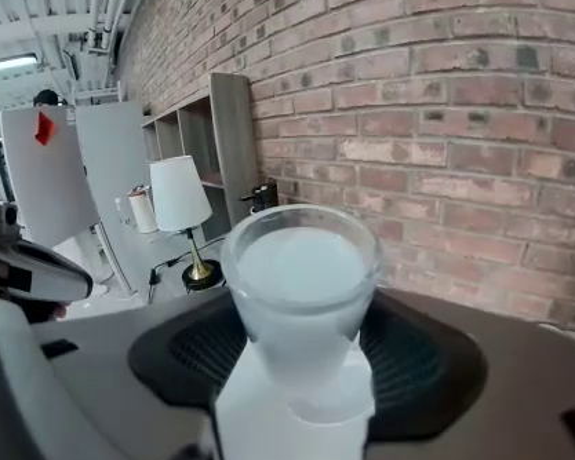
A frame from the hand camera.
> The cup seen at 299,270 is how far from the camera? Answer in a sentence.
From the lens, the cup seen at 299,270 is about 7.8 cm away.
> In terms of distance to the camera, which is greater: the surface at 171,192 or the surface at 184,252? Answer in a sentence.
Of the surface at 171,192 and the surface at 184,252, the one sitting further away is the surface at 184,252.
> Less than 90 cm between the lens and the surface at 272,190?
yes
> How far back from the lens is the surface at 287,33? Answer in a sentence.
In camera coordinates, the surface at 287,33 has a depth of 38.5 cm.
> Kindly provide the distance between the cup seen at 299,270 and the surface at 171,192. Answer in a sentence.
The vector from the cup seen at 299,270 to the surface at 171,192 has a length of 51.6 cm.
